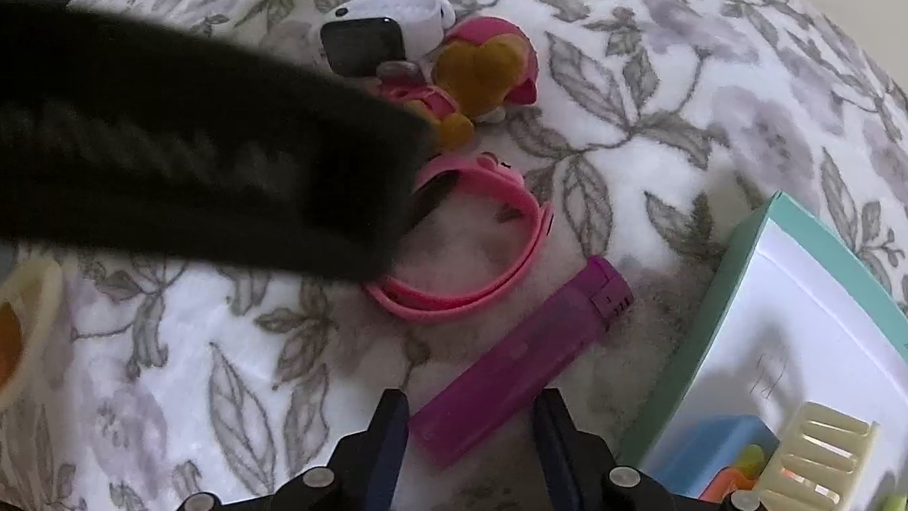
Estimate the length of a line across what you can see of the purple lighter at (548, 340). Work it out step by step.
Real span: about 8.1 cm
Edges: (426, 449), (621, 276)
Span in pixels = sqrt((621 - 426)^2 + (449 - 276)^2) = 261 px
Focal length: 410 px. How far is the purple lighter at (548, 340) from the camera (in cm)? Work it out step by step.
Distance from the camera = focal length * real span / span in pixels = 410 * 8.1 / 261 = 12.7 cm
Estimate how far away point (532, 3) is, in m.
0.17
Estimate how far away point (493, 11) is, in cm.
16.7
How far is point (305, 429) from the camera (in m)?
0.12
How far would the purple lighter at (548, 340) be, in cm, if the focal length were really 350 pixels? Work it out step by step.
Distance from the camera = focal length * real span / span in pixels = 350 * 8.1 / 261 = 10.9 cm
